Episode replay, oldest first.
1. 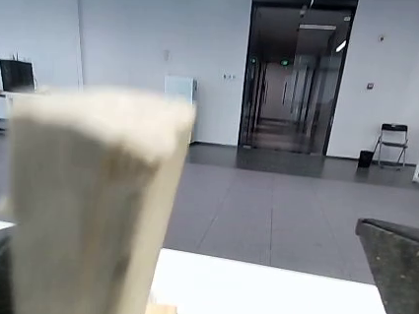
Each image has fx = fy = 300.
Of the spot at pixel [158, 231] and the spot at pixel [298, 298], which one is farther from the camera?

The more distant is the spot at pixel [298, 298].

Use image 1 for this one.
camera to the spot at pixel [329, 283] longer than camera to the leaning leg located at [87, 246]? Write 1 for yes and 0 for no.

1

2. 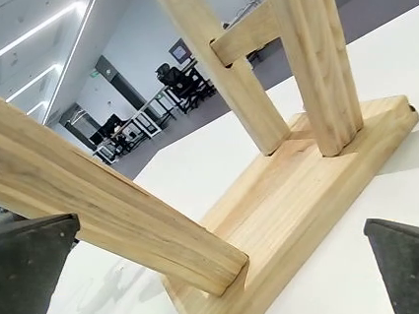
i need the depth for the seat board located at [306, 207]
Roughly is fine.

Somewhere near 21 cm.

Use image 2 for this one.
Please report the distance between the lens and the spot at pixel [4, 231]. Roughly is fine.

7 cm.

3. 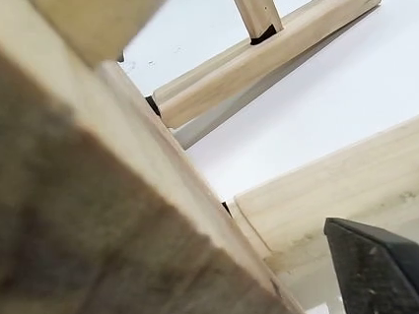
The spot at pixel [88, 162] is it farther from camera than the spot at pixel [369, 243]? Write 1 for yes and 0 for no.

0

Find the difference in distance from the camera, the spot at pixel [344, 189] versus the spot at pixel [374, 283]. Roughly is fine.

The spot at pixel [344, 189] sits 5 cm further back.

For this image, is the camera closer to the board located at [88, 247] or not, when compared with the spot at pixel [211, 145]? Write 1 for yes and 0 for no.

1

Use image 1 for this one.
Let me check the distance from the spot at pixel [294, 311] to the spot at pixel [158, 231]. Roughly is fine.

I get 33 cm.

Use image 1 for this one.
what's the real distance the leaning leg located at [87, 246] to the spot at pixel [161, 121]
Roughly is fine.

Around 3 cm.

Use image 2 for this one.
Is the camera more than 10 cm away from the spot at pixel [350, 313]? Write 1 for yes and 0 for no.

1

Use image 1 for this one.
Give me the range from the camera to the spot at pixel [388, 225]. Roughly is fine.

Roughly 8 cm from the viewpoint.

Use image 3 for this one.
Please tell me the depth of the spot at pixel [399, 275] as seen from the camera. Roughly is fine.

The spot at pixel [399, 275] sits about 6 cm away.

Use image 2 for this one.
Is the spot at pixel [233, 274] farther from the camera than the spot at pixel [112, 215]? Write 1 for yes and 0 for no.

1

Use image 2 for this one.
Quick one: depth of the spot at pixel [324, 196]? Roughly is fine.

I'd say 21 cm.

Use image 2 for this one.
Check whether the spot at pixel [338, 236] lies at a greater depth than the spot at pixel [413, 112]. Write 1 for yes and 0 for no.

0

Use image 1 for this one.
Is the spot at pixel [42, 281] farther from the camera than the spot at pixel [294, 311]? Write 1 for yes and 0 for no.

0

